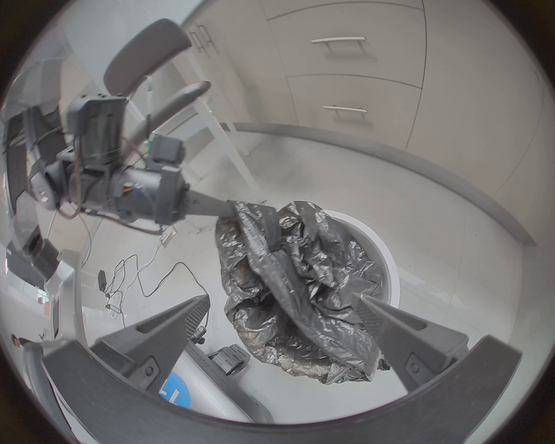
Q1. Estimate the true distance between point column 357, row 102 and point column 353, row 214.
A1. 37.6cm

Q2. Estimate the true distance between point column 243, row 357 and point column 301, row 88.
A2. 87.7cm

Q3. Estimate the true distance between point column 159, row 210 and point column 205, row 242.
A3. 53.8cm

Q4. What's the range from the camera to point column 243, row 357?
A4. 30.3cm

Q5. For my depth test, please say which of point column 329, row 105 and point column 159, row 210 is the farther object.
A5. Point column 329, row 105

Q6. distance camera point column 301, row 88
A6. 43.8cm

